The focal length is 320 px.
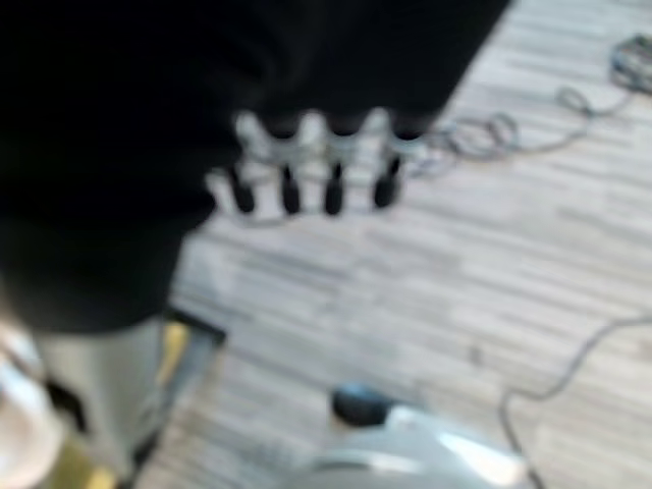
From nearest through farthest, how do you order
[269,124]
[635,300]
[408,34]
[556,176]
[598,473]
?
[408,34]
[269,124]
[598,473]
[635,300]
[556,176]

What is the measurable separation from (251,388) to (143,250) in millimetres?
595

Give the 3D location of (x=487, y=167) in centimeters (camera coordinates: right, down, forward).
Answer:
(42.3, -22.3, 77.2)

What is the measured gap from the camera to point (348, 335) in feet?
2.100

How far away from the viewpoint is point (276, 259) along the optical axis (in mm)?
714

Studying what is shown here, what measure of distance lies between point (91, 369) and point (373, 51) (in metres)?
0.122

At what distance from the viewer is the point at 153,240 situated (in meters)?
0.077

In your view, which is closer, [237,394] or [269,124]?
[269,124]

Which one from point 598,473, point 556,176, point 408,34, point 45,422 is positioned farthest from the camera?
point 556,176

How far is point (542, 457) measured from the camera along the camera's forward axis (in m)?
0.541

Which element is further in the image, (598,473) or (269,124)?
(598,473)

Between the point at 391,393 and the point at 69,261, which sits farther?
the point at 391,393

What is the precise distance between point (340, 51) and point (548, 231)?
2.641 feet

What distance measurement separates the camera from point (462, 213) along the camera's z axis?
730mm

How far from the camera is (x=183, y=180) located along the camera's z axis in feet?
0.234

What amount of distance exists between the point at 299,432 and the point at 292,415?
3.0 centimetres

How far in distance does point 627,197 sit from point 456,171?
365 mm

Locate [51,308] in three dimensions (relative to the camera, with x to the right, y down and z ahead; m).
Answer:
(-0.066, 0.012, 0.083)

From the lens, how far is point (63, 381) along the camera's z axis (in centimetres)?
10.8

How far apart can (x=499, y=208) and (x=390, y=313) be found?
1.163 ft

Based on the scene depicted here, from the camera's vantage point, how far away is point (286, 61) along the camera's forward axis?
0.066 metres

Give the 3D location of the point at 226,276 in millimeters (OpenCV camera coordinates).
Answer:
(-184, 35, 706)

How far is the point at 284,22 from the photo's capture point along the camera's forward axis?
0.060 meters
